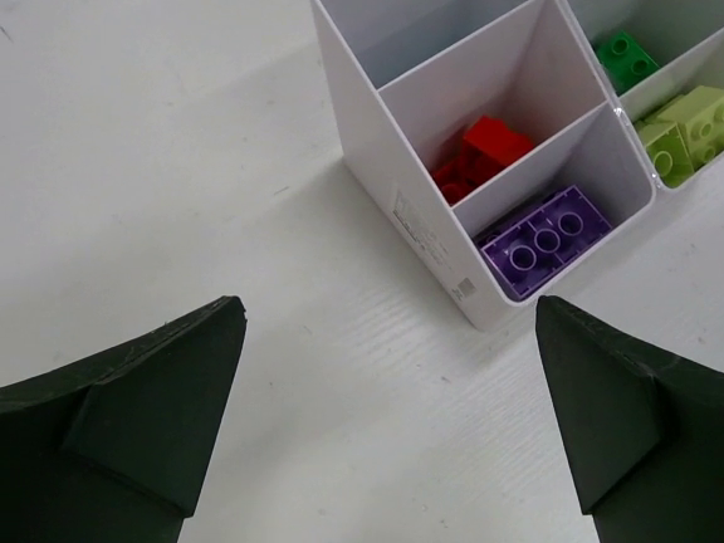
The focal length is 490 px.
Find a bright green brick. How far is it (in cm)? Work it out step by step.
Pixel: (663, 142)
Endpoints: (654, 123), (683, 182)
Size in the image = sqrt((683 - 654)^2 + (182 - 123)^2) = 66 px
Physical size: about 3.5 cm
Distance from the camera = focal length * physical size / size in the image = 490 * 3.5 / 66 = 26.0 cm
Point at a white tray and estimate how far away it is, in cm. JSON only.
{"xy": [440, 35], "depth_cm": 26.7}
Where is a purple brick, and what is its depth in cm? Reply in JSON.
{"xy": [534, 246], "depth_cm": 24.5}
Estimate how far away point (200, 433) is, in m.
0.120
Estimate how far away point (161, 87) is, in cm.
32.1
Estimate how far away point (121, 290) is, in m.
0.276
